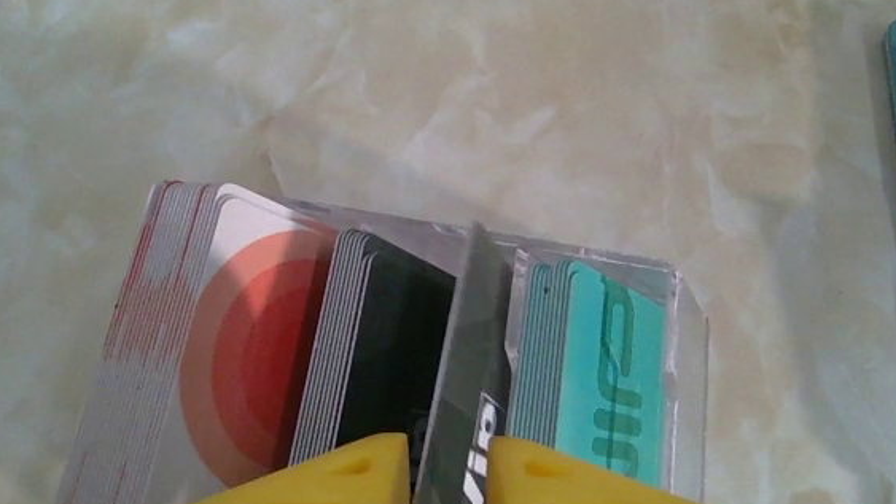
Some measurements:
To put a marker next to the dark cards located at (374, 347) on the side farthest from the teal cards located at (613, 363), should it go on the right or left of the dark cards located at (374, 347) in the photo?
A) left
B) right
A)

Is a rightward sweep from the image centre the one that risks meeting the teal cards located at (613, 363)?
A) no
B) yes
B)

